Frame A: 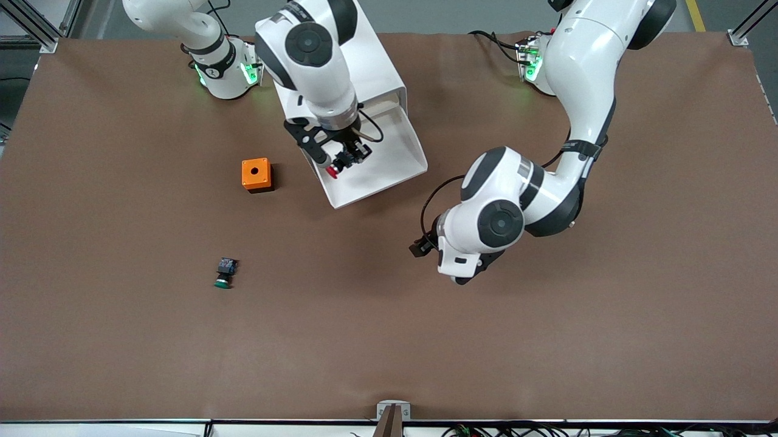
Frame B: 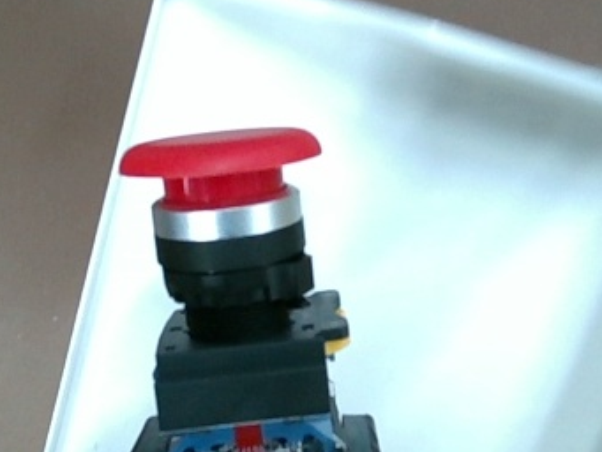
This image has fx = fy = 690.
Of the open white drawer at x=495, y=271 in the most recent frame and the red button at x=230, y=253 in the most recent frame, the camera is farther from the open white drawer.
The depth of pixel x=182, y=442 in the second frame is 134 mm.
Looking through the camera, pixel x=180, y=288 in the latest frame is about 136 mm away.
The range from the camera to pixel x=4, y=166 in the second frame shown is 388 mm.
